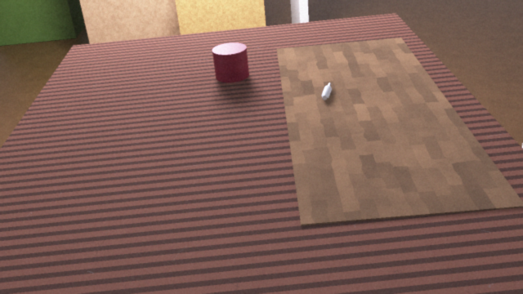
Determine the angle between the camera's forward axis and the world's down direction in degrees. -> 61 degrees.
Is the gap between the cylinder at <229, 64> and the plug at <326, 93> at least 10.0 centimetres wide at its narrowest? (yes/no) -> Yes.
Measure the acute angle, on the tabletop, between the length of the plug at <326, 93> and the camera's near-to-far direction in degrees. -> 17 degrees.
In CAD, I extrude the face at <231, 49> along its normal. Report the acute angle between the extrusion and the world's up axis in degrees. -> 1 degree.
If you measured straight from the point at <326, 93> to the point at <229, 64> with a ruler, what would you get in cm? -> 17.6 centimetres.
